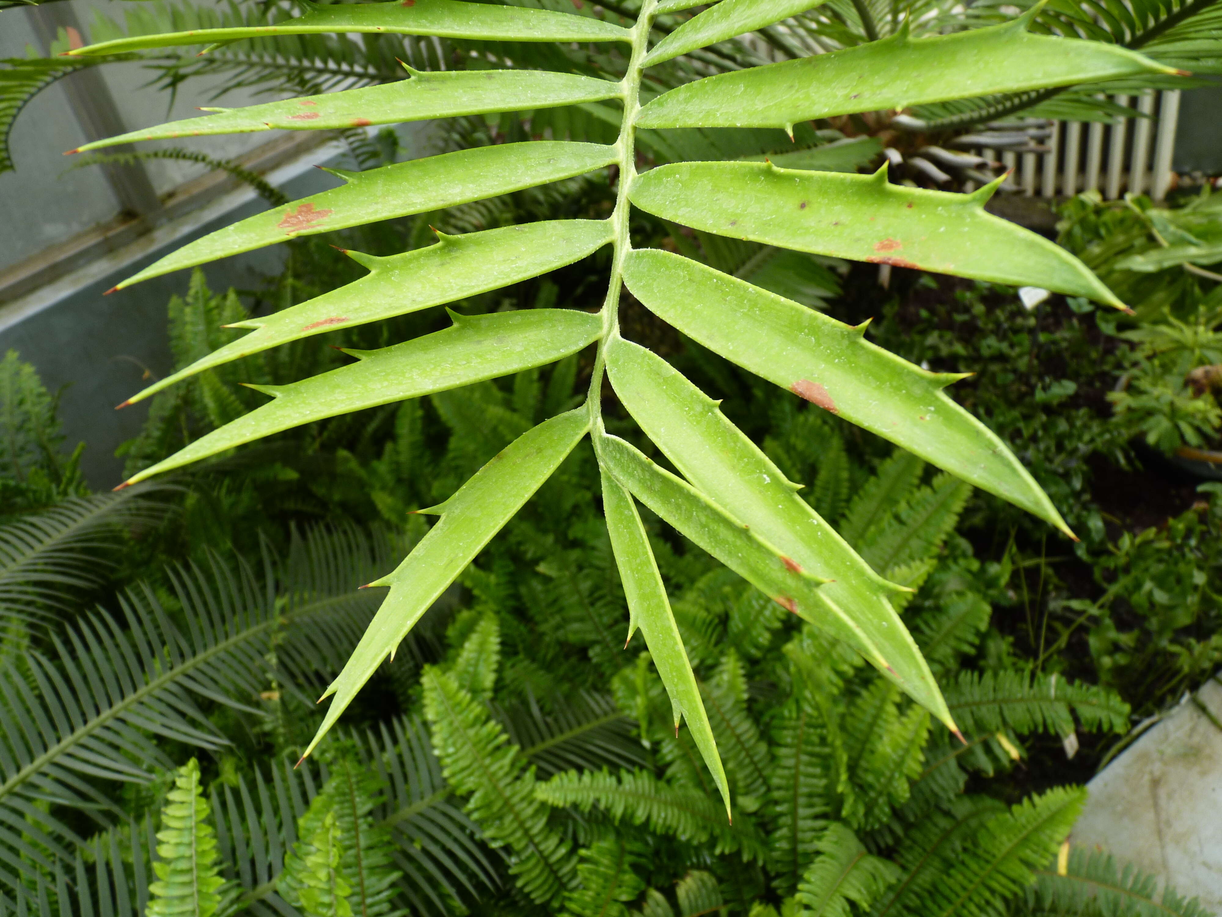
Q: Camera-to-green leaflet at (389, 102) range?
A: ~30.7 cm
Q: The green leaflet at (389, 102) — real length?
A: ~19.1 cm
